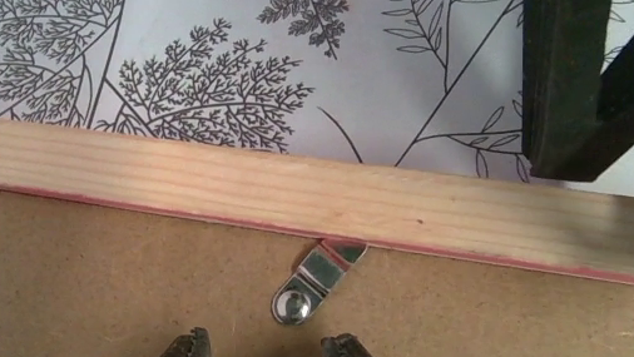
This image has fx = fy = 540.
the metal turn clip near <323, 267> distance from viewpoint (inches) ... 4.0
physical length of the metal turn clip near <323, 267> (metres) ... 0.020
